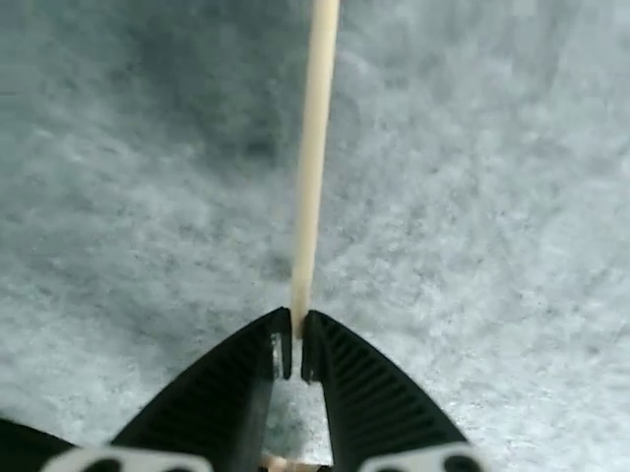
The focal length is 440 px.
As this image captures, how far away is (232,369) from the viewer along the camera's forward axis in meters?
0.100

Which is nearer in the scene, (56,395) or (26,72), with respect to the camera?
(26,72)

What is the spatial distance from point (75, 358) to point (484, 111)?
19.1 cm

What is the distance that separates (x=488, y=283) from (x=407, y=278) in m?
0.030

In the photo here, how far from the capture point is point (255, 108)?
13.9 cm

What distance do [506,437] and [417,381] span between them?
5.5cm

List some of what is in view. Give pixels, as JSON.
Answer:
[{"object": "single chopstick", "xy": [313, 148]}]

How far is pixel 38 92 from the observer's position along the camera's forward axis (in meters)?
0.140

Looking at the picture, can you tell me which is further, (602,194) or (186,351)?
(186,351)

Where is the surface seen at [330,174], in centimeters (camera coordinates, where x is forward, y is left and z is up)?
(14.8, -0.1, 2.1)

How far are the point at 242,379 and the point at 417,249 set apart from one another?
0.086m

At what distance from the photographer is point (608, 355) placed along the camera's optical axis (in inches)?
7.12

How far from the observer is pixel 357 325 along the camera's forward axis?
178mm

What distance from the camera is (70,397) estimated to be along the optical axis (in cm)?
20.5

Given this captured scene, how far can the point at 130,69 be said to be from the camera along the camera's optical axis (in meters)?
0.135

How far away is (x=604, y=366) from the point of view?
0.183 metres

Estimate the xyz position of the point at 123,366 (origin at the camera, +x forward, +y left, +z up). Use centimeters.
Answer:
(19.4, 8.9, -5.7)

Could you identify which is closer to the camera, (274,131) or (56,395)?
(274,131)
